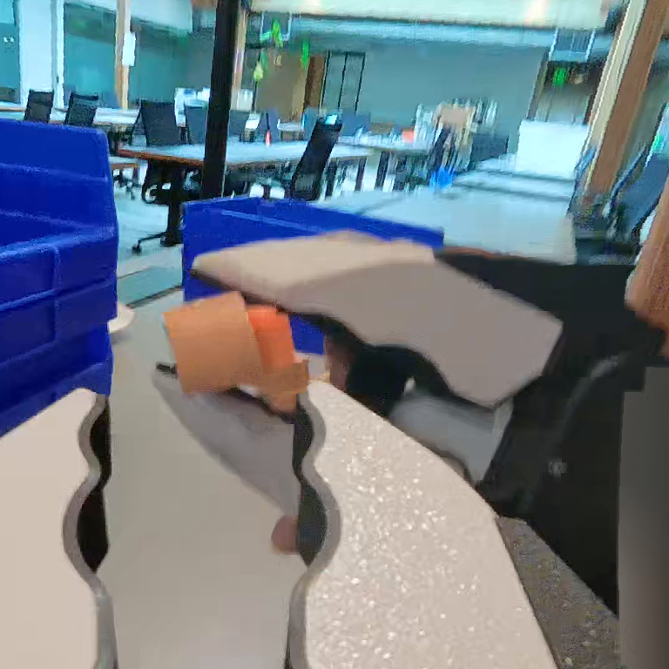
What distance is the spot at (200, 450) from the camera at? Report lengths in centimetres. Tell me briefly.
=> Looks like 43.4 cm.
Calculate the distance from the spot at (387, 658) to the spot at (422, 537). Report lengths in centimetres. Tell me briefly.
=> They're about 2.1 cm apart.
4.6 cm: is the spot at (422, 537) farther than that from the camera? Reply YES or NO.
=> YES
